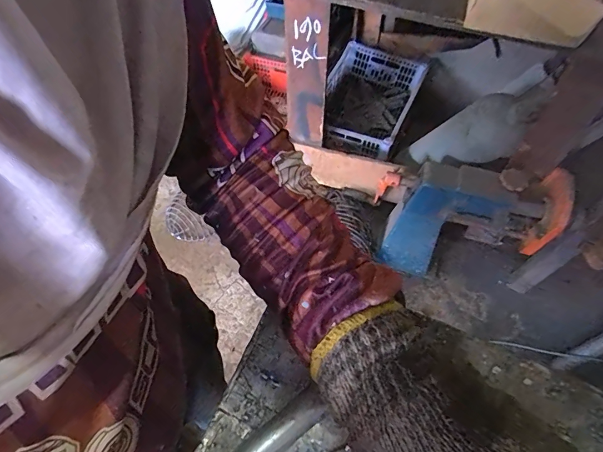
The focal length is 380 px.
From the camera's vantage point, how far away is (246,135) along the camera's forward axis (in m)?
0.271

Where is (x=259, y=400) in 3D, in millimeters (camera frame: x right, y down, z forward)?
(-35, 143, 311)

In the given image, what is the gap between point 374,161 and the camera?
121.1 centimetres

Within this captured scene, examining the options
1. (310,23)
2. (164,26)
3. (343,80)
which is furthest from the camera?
(343,80)

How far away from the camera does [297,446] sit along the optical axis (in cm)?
29.7

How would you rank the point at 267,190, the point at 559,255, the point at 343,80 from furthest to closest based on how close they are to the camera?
1. the point at 343,80
2. the point at 559,255
3. the point at 267,190

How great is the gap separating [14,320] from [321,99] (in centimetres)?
106.6

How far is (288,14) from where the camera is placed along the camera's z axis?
0.971m

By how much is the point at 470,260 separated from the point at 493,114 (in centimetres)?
70.9

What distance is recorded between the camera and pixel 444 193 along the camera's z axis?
1.057m

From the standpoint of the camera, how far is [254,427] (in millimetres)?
302

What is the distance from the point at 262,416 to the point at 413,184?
883mm

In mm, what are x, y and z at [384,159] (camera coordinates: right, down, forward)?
(272, -223, 1289)

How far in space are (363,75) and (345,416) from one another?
1545mm

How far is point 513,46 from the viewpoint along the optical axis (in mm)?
1263

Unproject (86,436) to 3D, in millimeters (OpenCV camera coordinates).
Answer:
(-125, 123, 215)

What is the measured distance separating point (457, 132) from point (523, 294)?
65.2cm

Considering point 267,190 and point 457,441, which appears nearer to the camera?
point 457,441

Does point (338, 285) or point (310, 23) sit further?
point (310, 23)

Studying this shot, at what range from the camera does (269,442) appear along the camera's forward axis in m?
0.273

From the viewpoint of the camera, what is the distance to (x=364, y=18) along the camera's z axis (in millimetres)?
1664

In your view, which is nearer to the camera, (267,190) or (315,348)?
(315,348)

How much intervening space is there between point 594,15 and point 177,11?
0.783m
